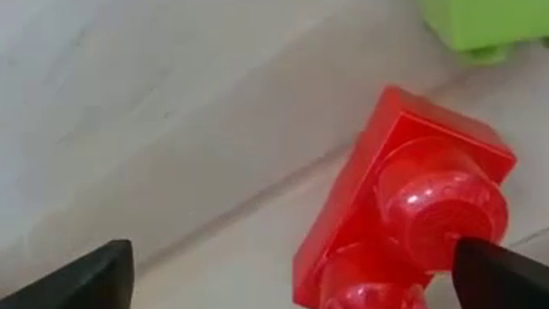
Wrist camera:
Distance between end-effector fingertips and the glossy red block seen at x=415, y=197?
27 mm
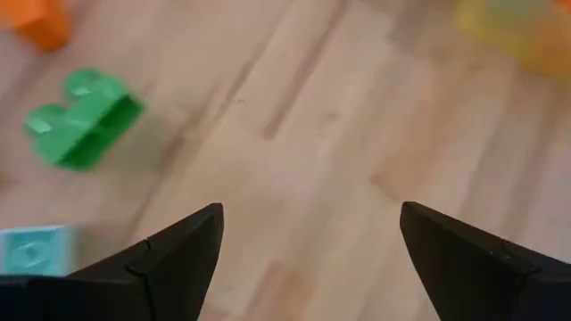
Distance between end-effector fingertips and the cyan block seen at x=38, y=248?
176 mm
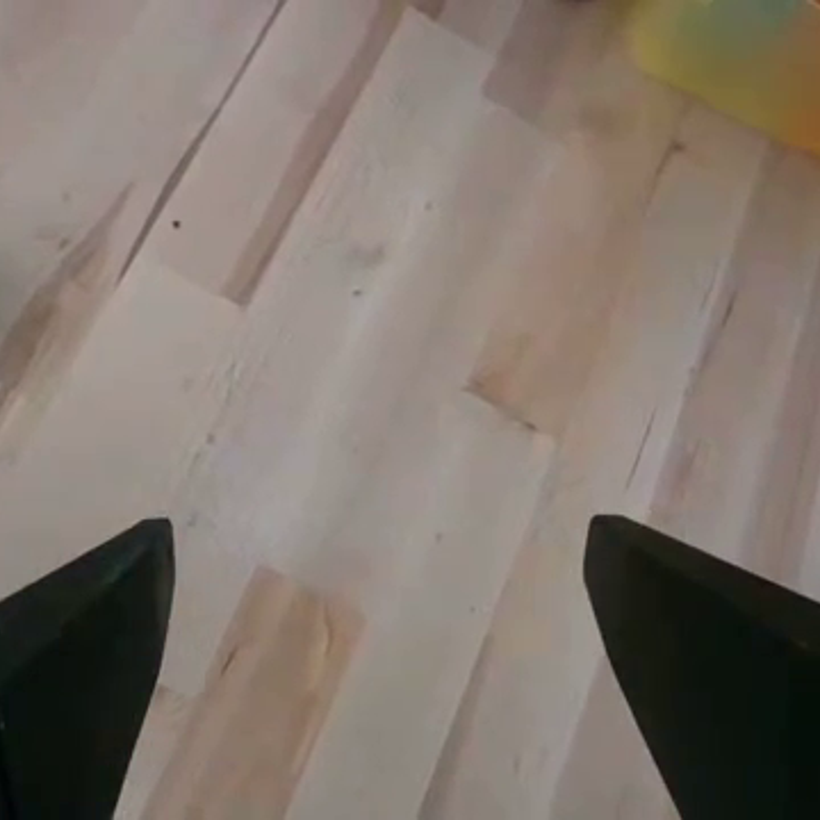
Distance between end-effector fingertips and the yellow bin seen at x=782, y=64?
317 mm
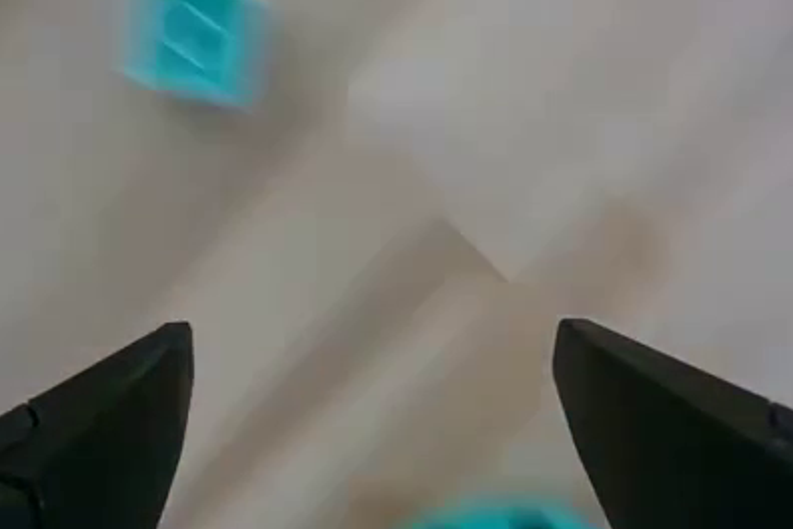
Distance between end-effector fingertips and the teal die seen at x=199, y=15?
119 mm
